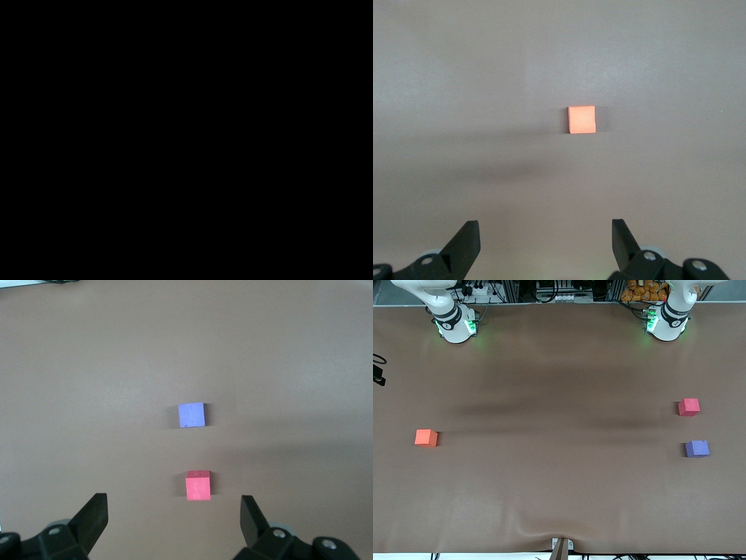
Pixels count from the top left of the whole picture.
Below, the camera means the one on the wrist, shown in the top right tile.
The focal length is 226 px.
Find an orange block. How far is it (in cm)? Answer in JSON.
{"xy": [581, 120], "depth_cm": 55.4}
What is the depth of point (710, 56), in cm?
54.5
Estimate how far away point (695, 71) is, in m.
0.552
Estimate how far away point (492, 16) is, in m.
0.536
